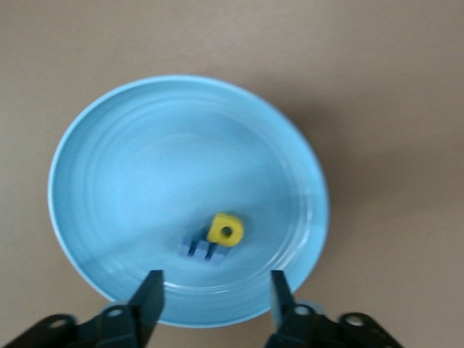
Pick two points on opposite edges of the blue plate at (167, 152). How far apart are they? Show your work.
Actual size: about 19.2 cm
Opposite edges: (59, 144), (318, 255)
Size in pixels = sqrt((318 - 59)^2 + (255 - 144)^2) = 282 px
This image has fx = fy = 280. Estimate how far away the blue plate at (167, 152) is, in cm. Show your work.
Depth = focal length * actual size / size in pixels = 280 * 19.2 / 282 = 19.1 cm
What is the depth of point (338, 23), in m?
0.175
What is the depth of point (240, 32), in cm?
17.9
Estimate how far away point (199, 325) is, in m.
0.227
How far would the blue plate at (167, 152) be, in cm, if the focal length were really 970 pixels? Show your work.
Depth = focal length * actual size / size in pixels = 970 * 19.2 / 282 = 66.0 cm
